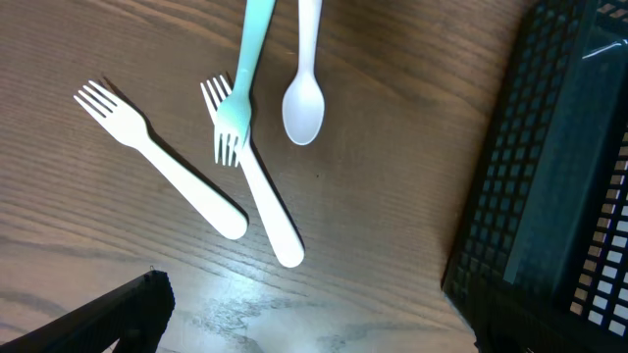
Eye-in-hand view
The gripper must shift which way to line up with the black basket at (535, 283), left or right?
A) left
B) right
B)
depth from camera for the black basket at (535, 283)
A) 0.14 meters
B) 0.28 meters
B)
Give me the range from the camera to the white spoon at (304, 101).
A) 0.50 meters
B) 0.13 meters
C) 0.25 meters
C)
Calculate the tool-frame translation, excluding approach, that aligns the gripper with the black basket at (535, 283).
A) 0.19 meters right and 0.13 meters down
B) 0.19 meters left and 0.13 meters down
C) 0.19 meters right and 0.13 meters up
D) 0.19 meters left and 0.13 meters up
A)
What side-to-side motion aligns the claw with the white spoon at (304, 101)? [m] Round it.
0.01 meters left
